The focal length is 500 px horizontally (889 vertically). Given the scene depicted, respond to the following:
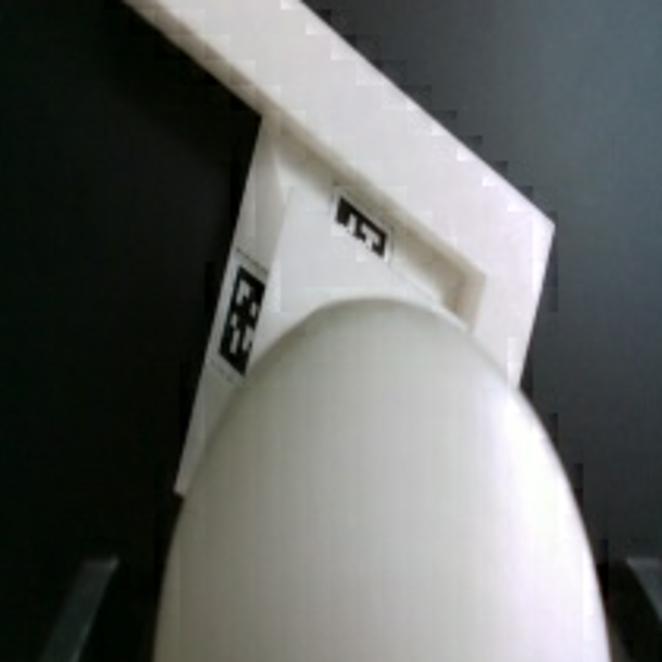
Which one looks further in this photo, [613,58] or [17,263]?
[613,58]

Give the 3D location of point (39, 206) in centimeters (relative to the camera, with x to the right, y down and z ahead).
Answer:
(-10.8, -2.6, 18.6)

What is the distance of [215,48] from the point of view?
0.162 m

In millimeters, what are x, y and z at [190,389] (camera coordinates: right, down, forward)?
(-55, 13, 195)

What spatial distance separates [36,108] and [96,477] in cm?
8.0

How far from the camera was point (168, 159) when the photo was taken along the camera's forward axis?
191mm

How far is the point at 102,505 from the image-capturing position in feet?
0.635

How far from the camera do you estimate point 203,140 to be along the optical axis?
19.2cm

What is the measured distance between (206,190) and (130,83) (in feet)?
0.115

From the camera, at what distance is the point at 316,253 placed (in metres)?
0.138

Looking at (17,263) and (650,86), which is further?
(650,86)

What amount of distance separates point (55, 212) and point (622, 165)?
0.229 m

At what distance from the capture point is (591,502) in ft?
0.710

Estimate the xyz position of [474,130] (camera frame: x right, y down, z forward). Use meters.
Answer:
(0.059, -0.046, 0.205)

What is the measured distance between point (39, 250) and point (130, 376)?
0.042 m

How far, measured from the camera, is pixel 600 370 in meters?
0.215

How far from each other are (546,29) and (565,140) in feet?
0.088

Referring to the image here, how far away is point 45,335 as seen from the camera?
0.619 feet

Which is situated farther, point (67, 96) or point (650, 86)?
point (650, 86)

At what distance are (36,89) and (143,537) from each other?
10.2 centimetres

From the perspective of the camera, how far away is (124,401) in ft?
0.633
